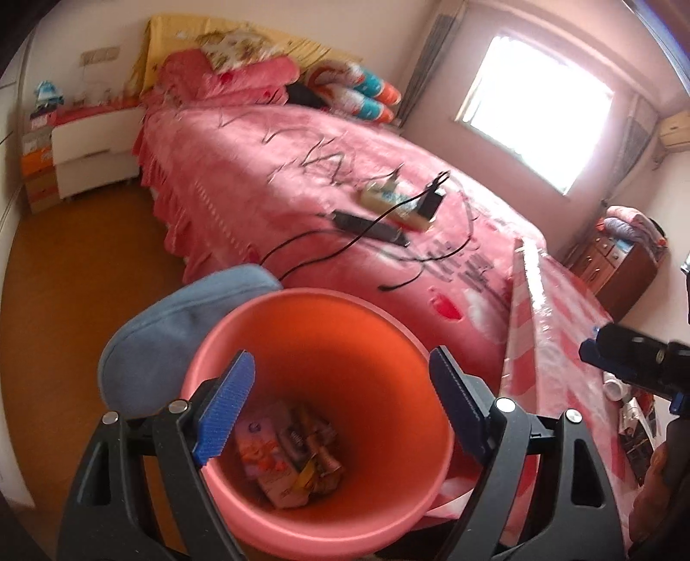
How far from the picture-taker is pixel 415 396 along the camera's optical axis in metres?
0.234

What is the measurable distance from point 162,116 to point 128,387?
1.107m

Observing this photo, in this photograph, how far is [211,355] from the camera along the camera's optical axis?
0.545 feet

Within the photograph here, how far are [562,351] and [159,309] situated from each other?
407 mm

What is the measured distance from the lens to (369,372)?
27.5 centimetres

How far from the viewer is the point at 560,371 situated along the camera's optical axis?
17.7cm

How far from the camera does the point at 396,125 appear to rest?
2.452 meters

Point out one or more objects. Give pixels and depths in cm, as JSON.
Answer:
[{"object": "tissue packet", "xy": [259, 453], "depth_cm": 26.7}, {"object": "blue cushion", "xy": [173, 328], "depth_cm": 20.5}, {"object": "power strip", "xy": [384, 200], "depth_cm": 54.0}, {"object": "pink bed", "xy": [280, 173], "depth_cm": 51.1}, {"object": "orange-pink trash bin", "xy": [311, 298], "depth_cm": 24.1}]

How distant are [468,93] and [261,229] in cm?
292.1

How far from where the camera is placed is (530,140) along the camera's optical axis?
190.1 centimetres

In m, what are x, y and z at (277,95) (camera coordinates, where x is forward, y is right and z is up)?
(1.196, -0.363, 1.056)

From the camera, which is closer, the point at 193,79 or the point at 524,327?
the point at 524,327

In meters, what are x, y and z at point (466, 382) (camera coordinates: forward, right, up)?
(0.083, 0.045, -0.036)

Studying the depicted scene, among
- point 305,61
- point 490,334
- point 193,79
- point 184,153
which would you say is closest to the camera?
point 490,334

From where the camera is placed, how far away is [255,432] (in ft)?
0.940

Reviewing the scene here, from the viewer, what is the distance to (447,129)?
2.350m

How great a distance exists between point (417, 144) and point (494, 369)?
9.662ft

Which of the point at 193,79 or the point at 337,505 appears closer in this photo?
the point at 337,505
